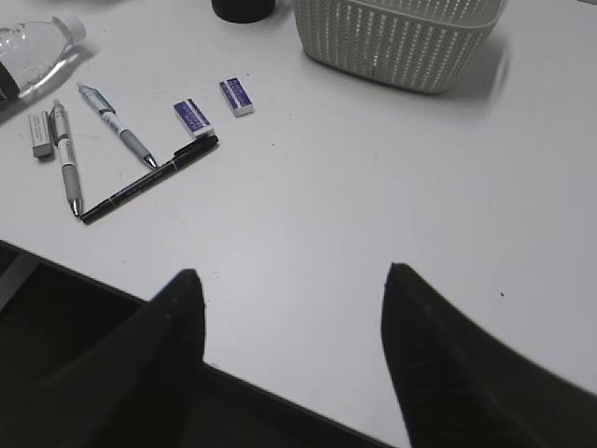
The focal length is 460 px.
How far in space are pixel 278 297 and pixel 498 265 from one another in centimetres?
17.9

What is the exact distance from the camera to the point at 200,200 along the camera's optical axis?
40.1cm

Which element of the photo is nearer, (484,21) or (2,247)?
(2,247)

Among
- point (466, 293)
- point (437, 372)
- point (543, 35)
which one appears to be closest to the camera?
point (437, 372)

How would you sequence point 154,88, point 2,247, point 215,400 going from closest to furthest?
1. point 2,247
2. point 154,88
3. point 215,400

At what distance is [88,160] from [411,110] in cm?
31.7

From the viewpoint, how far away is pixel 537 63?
516mm

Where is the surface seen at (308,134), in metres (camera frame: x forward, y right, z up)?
(0.447, 0.008, 0.070)

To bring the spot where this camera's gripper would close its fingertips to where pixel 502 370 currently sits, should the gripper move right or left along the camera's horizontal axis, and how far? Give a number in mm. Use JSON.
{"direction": "right", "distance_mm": 33}

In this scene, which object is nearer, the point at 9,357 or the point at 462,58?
the point at 462,58

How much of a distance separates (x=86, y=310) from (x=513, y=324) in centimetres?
103.9

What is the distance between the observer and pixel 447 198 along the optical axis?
406 mm

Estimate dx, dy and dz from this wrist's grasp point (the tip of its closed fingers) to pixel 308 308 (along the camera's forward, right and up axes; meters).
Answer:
(0.226, 0.007, -0.052)

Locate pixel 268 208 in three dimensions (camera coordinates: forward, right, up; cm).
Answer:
(39.7, -2.8, -0.2)

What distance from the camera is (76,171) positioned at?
1.344 ft

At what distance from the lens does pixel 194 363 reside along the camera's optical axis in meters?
0.109

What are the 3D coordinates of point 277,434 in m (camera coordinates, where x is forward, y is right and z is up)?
(0.985, -0.048, -0.486)

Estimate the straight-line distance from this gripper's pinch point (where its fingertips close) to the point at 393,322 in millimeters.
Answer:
26

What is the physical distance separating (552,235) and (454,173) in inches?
3.77

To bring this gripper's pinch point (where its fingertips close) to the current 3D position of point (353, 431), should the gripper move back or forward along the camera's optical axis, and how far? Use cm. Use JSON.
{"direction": "forward", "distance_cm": 18.1}

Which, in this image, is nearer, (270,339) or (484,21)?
(270,339)

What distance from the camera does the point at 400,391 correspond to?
10.7 cm

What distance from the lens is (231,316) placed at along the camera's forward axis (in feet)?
1.126

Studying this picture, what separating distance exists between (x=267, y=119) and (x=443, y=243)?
0.207 metres

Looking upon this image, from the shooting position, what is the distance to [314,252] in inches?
14.71

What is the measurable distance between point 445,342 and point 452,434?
0.048 feet

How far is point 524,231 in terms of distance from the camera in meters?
0.389
